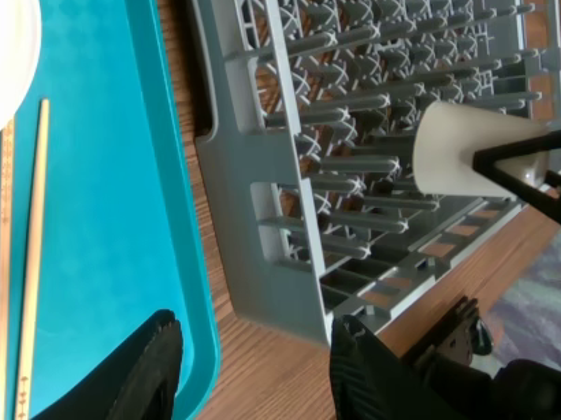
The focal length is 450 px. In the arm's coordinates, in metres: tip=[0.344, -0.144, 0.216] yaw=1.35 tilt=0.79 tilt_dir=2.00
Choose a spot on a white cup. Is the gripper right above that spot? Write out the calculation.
White cup: at (461, 130)
Where the gripper would land: (26, 224)
Error right in the picture ≈ 0.281 m
Error up in the picture ≈ 0.067 m
Picture right, in the arm's axes = (cos(yaw), sin(yaw)) = (cos(1.35), sin(1.35)) = (0.219, 0.976)
Picture up, in the arm's axes = (-sin(yaw), cos(yaw)) = (-0.976, 0.219)
Move = error right × picture right + error up × picture up = 0.281 × (0.219, 0.976) + 0.067 × (-0.976, 0.219) = (-0.004, 0.289) m
Goal = tip + move = (0.344, -0.144) + (-0.004, 0.289) = (0.340, 0.145) m
Distance to move = √((-0.004)² + 0.289²) = 0.289 m
Lined up (within 0.02 m)? 0.289 ≥ 0.02, so no
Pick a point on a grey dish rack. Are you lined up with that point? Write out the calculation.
Grey dish rack: at (379, 55)
Where the gripper would land: (26, 224)
Error right in the picture ≈ 0.329 m
Error up in the picture ≈ 0.156 m
Picture right, in the arm's axes = (cos(yaw), sin(yaw)) = (cos(1.35), sin(1.35)) = (0.219, 0.976)
Picture up, in the arm's axes = (-sin(yaw), cos(yaw)) = (-0.976, 0.219)
Move = error right × picture right + error up × picture up = 0.329 × (0.219, 0.976) + 0.156 × (-0.976, 0.219) = (-0.080, 0.355) m
Goal = tip + move = (0.344, -0.144) + (-0.080, 0.355) = (0.264, 0.211) m
Distance to move = √((-0.080)² + 0.355²) = 0.364 m
Lined up (within 0.02 m)? 0.364 ≥ 0.02, so no
